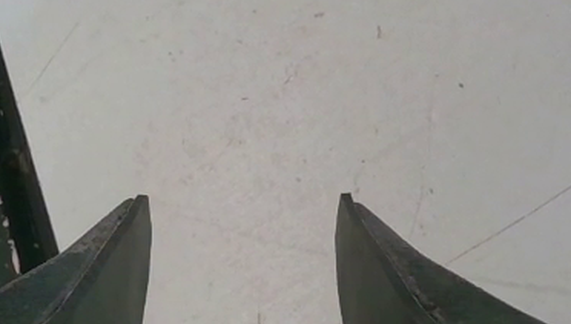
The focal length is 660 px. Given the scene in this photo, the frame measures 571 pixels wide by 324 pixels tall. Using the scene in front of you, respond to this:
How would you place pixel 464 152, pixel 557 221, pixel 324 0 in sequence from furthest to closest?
1. pixel 324 0
2. pixel 464 152
3. pixel 557 221

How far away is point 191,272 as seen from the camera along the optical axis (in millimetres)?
376

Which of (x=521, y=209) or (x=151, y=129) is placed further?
(x=151, y=129)

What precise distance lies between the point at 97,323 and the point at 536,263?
24.8cm

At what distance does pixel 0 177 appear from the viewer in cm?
45.9

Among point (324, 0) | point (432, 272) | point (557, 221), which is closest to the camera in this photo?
point (432, 272)

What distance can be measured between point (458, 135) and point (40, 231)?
28.6 cm

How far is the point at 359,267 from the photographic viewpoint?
117 mm

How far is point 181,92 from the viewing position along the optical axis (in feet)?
1.31

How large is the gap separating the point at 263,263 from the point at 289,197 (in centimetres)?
3.8

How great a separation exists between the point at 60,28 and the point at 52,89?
0.04m

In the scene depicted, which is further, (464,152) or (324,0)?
(324,0)

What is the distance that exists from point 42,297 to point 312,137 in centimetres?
27.4

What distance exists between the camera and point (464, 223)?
31.6cm

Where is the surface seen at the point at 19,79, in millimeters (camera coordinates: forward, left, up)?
(465, 192, 60)

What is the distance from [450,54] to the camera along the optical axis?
1.092 ft

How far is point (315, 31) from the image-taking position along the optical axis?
368 mm

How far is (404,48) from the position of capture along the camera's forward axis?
34.4cm

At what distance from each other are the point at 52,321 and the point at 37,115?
1.317 feet

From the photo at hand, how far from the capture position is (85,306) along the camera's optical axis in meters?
0.09

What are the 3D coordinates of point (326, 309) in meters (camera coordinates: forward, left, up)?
(0.338, -0.020, -0.074)

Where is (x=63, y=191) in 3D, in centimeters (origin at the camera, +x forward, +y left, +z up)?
(42.8, 14.6, -1.9)

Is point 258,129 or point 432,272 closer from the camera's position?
point 432,272
